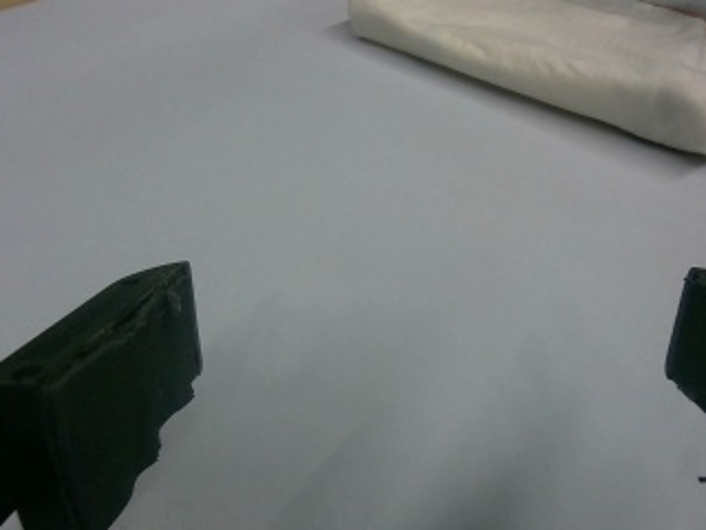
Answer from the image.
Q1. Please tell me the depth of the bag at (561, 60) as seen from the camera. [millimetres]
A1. about 233mm

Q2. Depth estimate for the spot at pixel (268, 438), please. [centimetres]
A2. about 13.4cm

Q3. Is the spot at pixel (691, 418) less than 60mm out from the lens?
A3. no

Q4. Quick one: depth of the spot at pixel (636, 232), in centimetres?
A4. about 18.4cm

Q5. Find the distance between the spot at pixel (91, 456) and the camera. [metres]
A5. about 0.062m

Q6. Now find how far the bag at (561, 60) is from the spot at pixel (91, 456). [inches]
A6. about 10.0in

